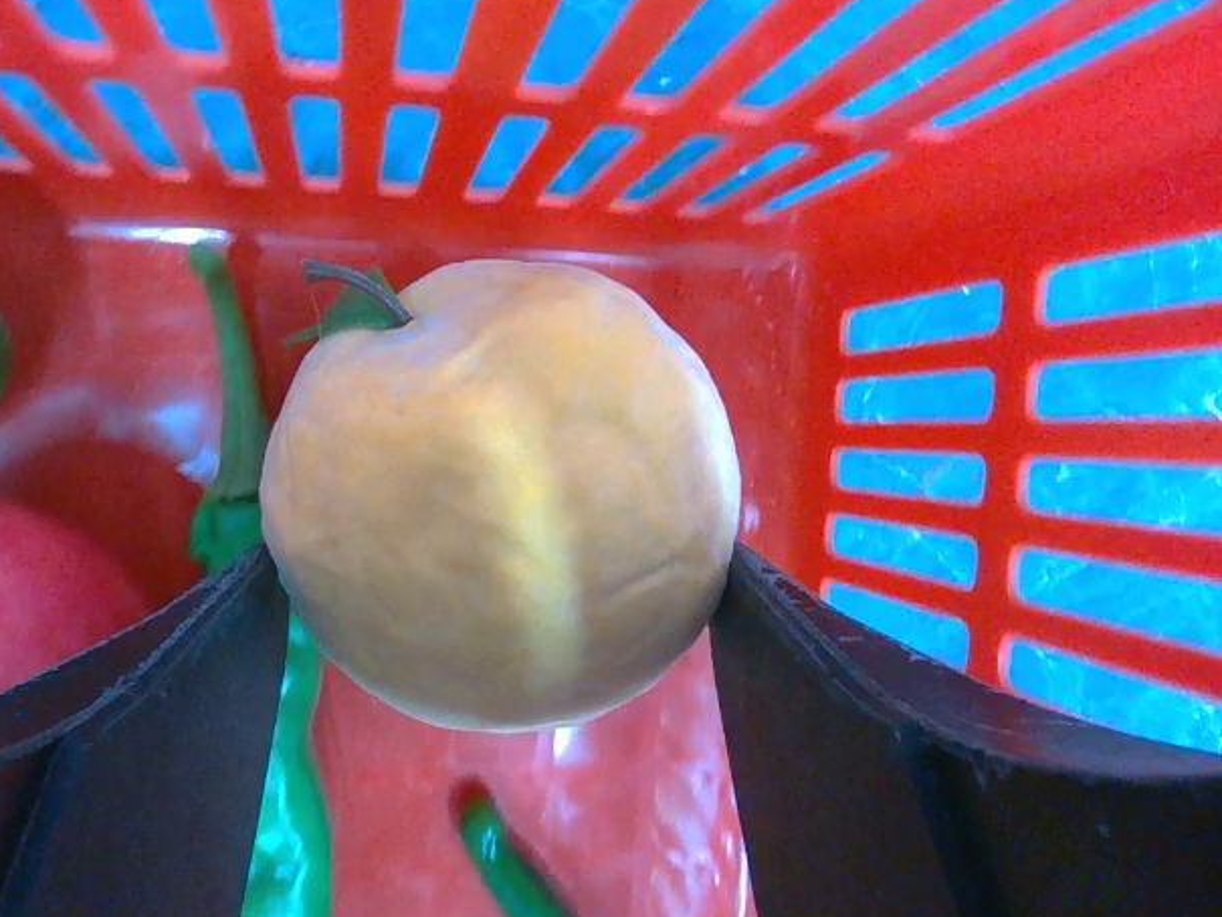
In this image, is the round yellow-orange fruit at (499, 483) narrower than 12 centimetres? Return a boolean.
True
